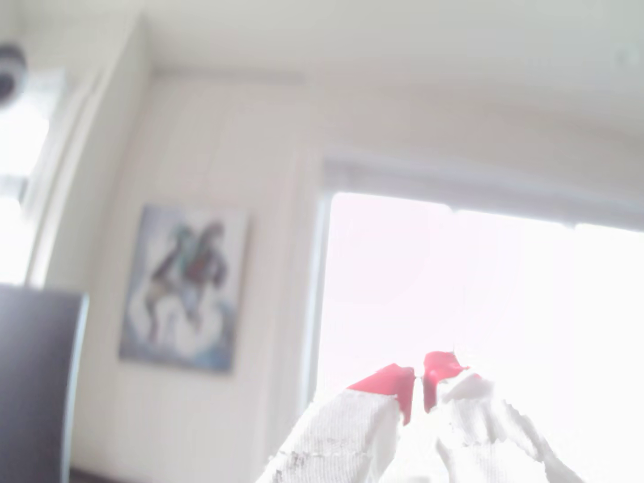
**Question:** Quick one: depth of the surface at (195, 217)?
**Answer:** approx. 141 cm

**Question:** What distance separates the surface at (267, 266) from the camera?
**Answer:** approx. 137 cm

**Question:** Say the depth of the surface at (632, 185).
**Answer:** approx. 155 cm

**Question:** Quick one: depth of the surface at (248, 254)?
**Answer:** approx. 138 cm

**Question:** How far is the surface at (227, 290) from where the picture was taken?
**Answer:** approx. 133 cm

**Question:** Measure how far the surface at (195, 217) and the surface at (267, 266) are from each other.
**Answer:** approx. 24 cm

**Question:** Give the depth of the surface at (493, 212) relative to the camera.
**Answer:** approx. 151 cm

